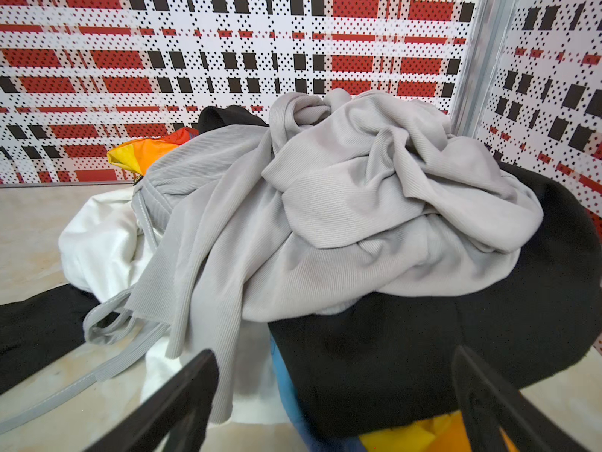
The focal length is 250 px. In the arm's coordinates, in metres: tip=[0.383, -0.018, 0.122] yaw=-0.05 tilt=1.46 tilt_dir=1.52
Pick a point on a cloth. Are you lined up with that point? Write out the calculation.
Cloth: at (367, 360)
Spot straight below the gripper: (332, 431)
Error right in the image ≈ 0.018 m
Error up in the image ≈ 0.022 m
Image right, in the arm's axes = (cos(yaw), sin(yaw)) = (cos(-0.05), sin(-0.05)) = (0.999, -0.050)
Image up, in the arm's axes = (-sin(yaw), cos(yaw)) = (0.050, 0.999)
Move = error right × image right + error up × image up = 0.018 × (0.999, -0.050) + 0.022 × (0.050, 0.999) = (0.019, 0.021) m
Target = tip + move = (0.383, -0.018) + (0.019, 0.021) = (0.402, 0.003) m
Distance to move = √(0.019² + 0.021²) = 0.028 m
Lined up (within 0.02 m)? 0.028 ≥ 0.02, so no
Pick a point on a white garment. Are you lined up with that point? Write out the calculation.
White garment: at (106, 253)
Spot straight below the gripper: (332, 431)
Error right in the image ≈ -0.184 m
Error up in the image ≈ 0.107 m
Image right, in the arm's axes = (cos(yaw), sin(yaw)) = (cos(-0.05), sin(-0.05)) = (0.999, -0.050)
Image up, in the arm's axes = (-sin(yaw), cos(yaw)) = (0.050, 0.999)
Move = error right × image right + error up × image up = -0.184 × (0.999, -0.050) + 0.107 × (0.050, 0.999) = (-0.178, 0.116) m
Target = tip + move = (0.383, -0.018) + (-0.178, 0.116) = (0.205, 0.098) m
Distance to move = √((-0.178)² + 0.116²) = 0.212 m
Lined up (within 0.02 m)? 0.212 ≥ 0.02, so no
